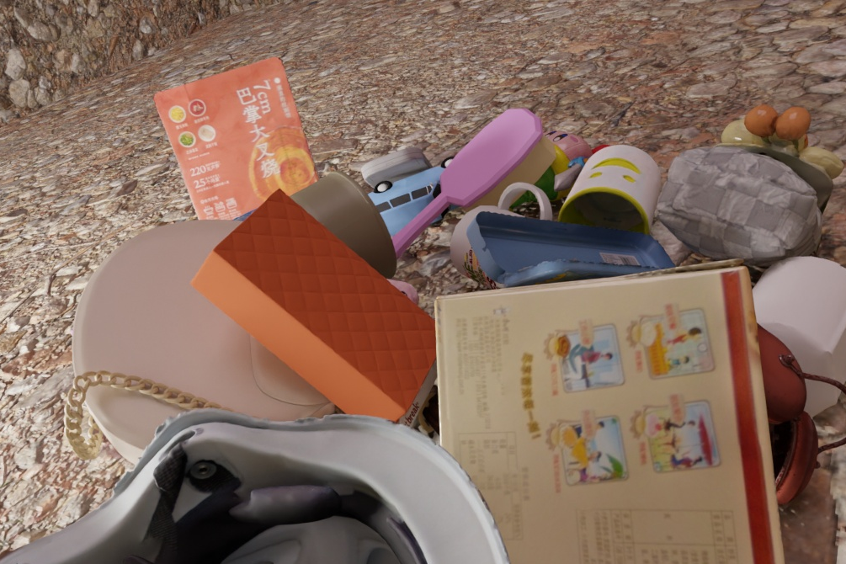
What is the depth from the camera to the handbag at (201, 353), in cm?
62.4
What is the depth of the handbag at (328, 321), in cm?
57.7
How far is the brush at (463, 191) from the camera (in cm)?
84.3
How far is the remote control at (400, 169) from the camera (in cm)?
94.9
